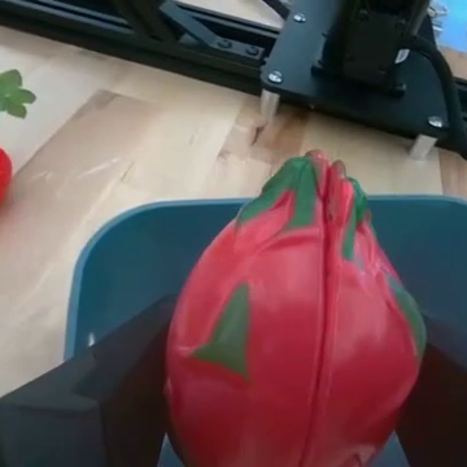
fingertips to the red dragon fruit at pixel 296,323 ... 1.7in
